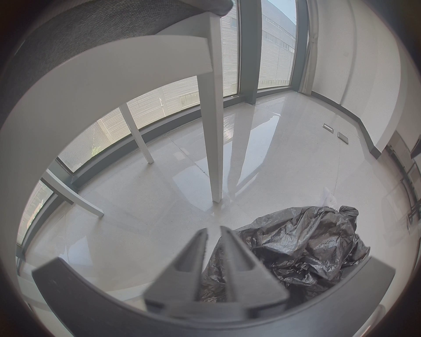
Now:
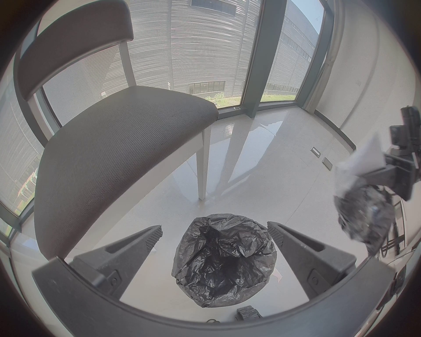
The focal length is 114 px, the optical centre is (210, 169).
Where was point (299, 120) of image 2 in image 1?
[299, 102]
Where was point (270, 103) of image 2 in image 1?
[267, 89]
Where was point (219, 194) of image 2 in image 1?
[240, 192]
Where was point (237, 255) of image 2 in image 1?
[312, 281]
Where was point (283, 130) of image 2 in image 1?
[288, 112]
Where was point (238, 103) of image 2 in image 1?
[235, 92]
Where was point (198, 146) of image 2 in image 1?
[202, 66]
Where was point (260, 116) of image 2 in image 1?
[260, 103]
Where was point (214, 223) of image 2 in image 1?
[270, 237]
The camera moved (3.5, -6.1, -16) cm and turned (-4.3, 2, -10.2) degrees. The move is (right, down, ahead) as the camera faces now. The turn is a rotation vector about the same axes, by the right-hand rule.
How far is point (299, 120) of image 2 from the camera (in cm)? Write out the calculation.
Same point in image 1: (299, 102)
Lens distortion: too large to triangulate
Depth ≈ 123.1 cm
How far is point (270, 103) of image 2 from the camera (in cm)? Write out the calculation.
Same point in image 1: (267, 89)
Lens distortion: too large to triangulate
Depth ≈ 123.2 cm
